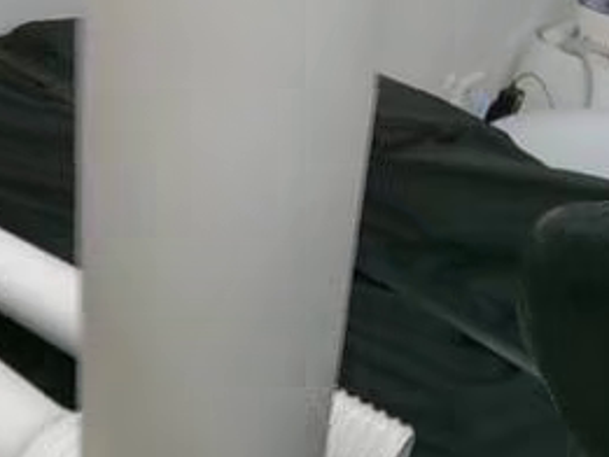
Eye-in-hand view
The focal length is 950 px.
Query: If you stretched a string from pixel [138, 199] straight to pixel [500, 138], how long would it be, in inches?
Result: Straight line: 23 in.
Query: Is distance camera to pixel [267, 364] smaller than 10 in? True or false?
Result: True
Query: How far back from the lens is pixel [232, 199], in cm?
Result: That's 9 cm.
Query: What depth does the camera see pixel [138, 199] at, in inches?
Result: That's 4 in.
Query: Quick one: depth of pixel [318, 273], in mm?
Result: Roughly 107 mm.
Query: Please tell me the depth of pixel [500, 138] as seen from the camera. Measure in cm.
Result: Pixel [500, 138] sits about 66 cm away.
